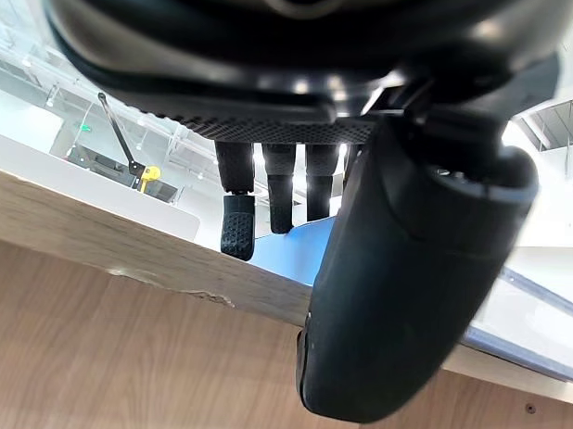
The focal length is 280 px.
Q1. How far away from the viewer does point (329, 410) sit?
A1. It's roughly 7.3 cm from the lens.

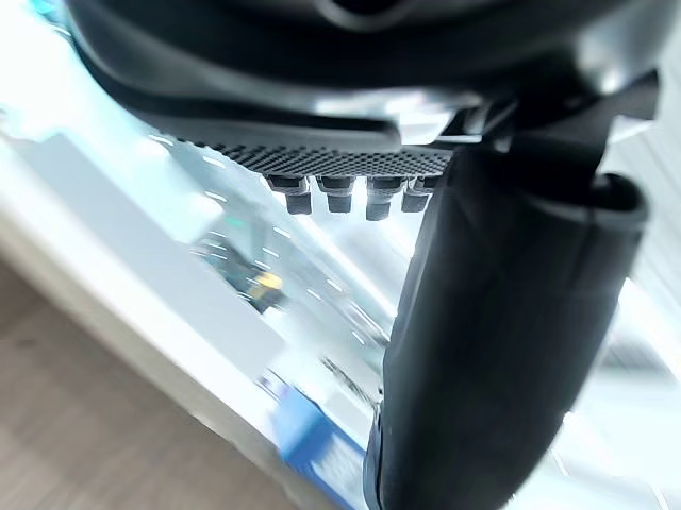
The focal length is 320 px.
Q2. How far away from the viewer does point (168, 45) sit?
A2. It's roughly 4.1 cm from the lens.

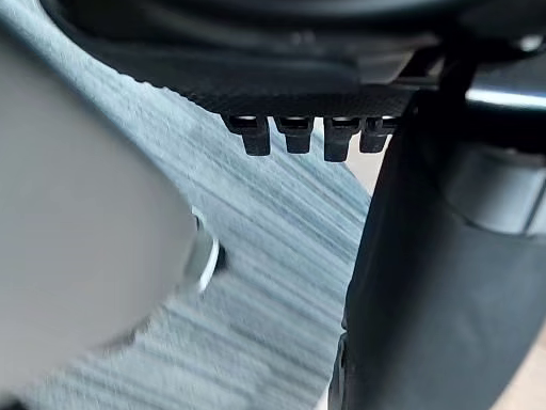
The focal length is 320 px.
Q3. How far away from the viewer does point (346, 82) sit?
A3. It's roughly 5.8 cm from the lens.

